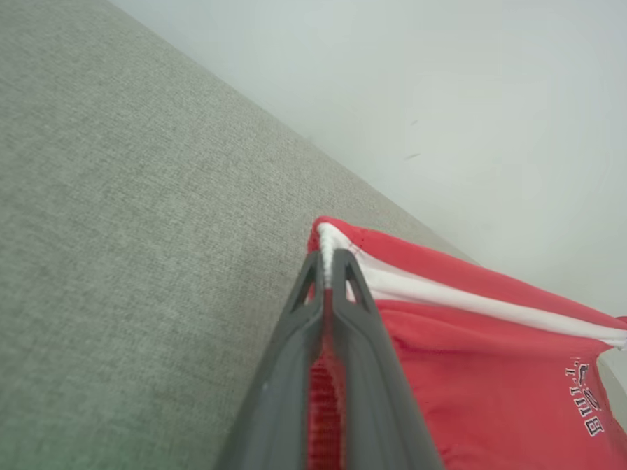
Q: What's the distance to the pale wall at (540, 126) from the camera position? (in cm)
A: 42.3 centimeters.
Q: Kindly provide the distance between the spot at (93, 112) and the spot at (253, 167). (in cm)
A: 7.8 centimeters.
Q: What's the depth of the spot at (57, 318) in this frame? (in cm)
A: 8.8 centimeters.
